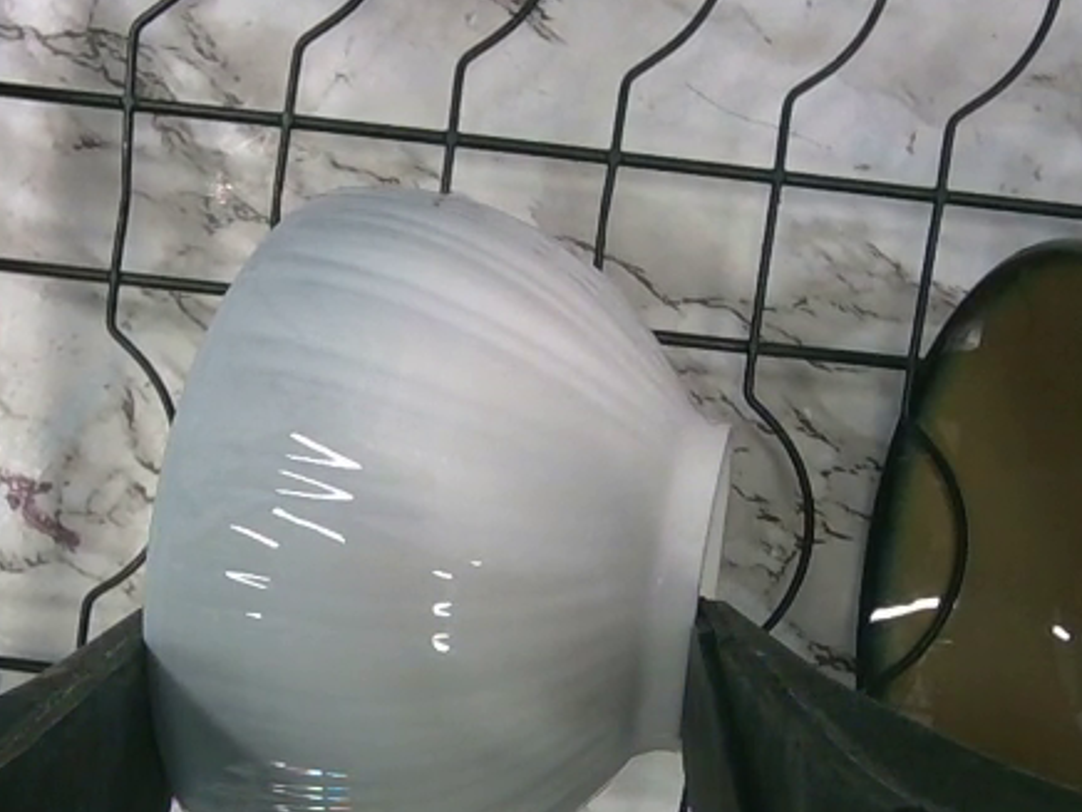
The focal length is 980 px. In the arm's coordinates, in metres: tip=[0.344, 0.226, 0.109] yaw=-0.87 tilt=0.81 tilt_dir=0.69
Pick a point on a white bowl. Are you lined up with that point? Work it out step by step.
White bowl: pixel (442, 500)
Going straight down, the gripper lands at: (448, 623)
Gap right in the picture ≈ 0.002 m
Gap up in the picture ≈ 0.021 m
Picture right, in the arm's axes = (cos(yaw), sin(yaw)) = (cos(-0.87), sin(-0.87)) = (0.645, -0.764)
Picture up, in the arm's axes = (-sin(yaw), cos(yaw)) = (0.764, 0.645)
Move = gap right · picture right + gap up · picture up = 0.002 · (0.645, -0.764) + 0.021 · (0.764, 0.645) = (0.017, 0.012) m
Target = tip + move = (0.344, 0.226) + (0.017, 0.012) = (0.361, 0.238) m
Length of the move = √(0.017² + 0.012²) = 0.021 m
Lined up (within 0.02 m)? 0.021 ≥ 0.02, so no
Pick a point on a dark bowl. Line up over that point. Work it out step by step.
Dark bowl: pixel (1043, 552)
Going straight down, the gripper lands at: (448, 623)
Gap right in the picture ≈ 0.116 m
Gap up in the picture ≈ 0.004 m
Picture right, in the arm's axes = (cos(yaw), sin(yaw)) = (cos(-0.87), sin(-0.87)) = (0.645, -0.764)
Picture up, in the arm's axes = (-sin(yaw), cos(yaw)) = (0.764, 0.645)
Move = gap right · picture right + gap up · picture up = 0.116 · (0.645, -0.764) + 0.004 · (0.764, 0.645) = (0.078, -0.086) m
Target = tip + move = (0.344, 0.226) + (0.078, -0.086) = (0.422, 0.140) m
Length of the move = √(0.078² + (-0.086)²) = 0.116 m
Lined up to begin with (within 0.02 m)? 0.116 ≥ 0.02, so no
